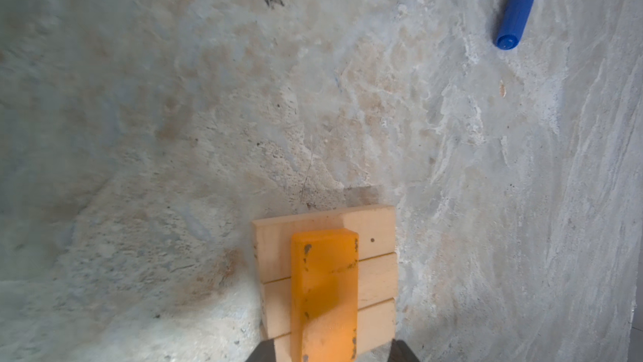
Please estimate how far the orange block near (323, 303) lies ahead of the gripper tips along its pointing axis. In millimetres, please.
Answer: 20
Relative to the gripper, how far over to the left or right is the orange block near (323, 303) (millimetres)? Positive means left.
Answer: 3
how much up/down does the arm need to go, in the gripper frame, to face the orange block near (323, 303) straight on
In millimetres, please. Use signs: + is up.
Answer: 4
